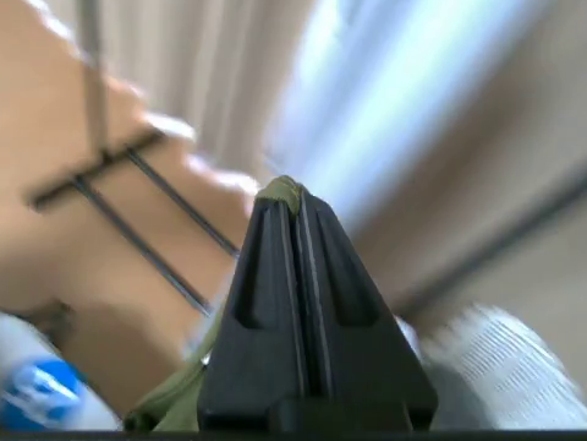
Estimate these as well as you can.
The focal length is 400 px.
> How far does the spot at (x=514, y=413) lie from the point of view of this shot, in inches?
About 22.2 inches.
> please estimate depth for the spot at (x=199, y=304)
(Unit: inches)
About 33.0 inches.
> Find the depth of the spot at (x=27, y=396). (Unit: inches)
About 19.5 inches.
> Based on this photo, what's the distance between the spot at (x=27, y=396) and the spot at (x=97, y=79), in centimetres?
About 82.2 centimetres.
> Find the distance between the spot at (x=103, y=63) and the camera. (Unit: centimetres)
About 100.7 centimetres.
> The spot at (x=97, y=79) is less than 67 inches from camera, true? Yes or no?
Yes.
